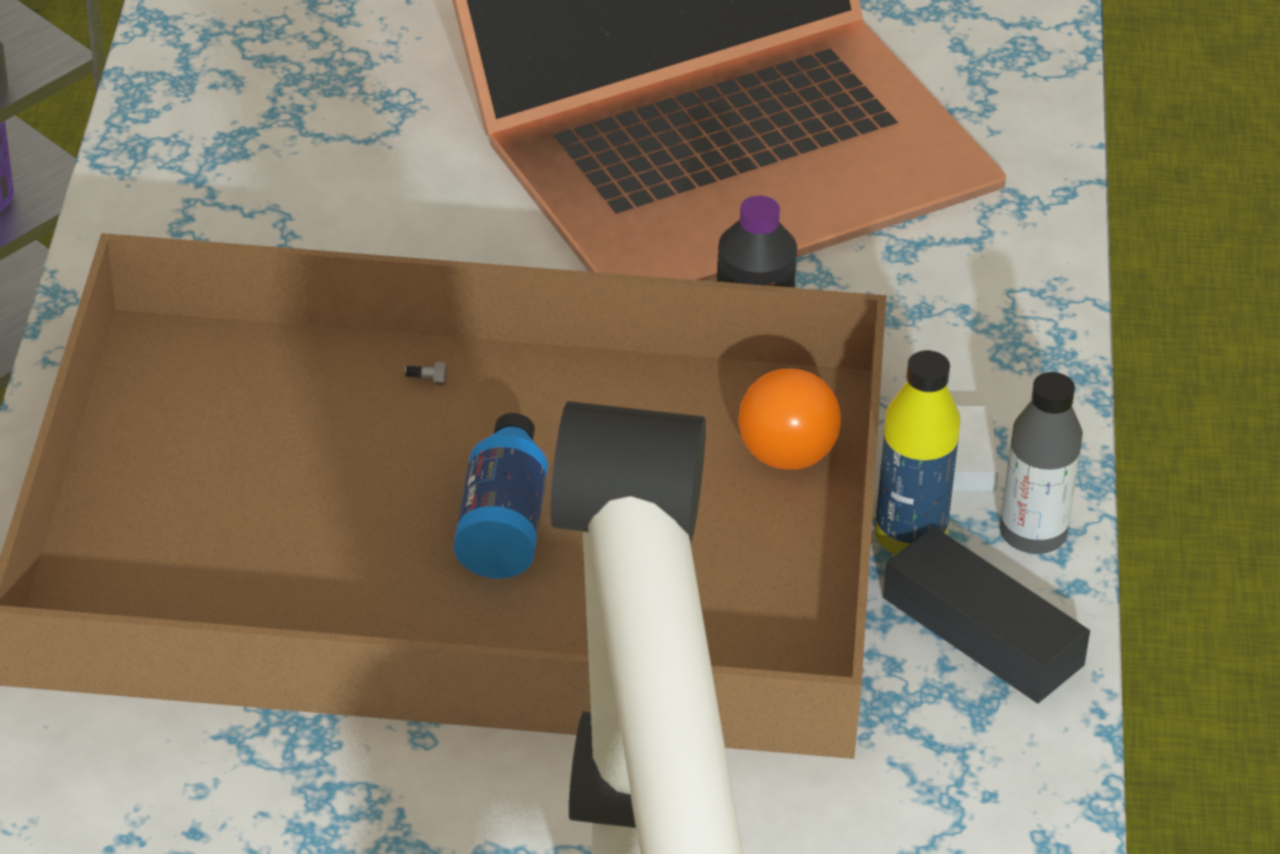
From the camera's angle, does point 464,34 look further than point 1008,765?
Yes

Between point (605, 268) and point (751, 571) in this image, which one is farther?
point (605, 268)

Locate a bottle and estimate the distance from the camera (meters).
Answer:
(502, 501), 2.539 meters

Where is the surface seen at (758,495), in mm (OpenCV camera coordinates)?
(88, 51, 2632)

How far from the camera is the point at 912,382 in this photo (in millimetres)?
2496

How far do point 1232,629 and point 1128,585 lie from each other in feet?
0.369

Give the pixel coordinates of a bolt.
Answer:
(429,372)

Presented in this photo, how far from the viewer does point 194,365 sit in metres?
2.720

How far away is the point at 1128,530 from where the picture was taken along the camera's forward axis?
3589 millimetres

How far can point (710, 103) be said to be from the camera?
2.952m

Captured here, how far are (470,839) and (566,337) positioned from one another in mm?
494

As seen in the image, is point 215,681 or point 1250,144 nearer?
point 215,681

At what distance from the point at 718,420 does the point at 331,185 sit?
0.412m

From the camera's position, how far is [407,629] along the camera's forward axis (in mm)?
2525

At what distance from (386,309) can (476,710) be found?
0.411 m

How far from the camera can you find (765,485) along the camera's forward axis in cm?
264.0

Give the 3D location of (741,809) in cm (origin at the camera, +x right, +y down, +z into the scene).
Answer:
(6.9, 25.9, 241.6)

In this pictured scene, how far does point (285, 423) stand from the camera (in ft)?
8.779

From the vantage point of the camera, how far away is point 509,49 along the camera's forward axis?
2914 millimetres
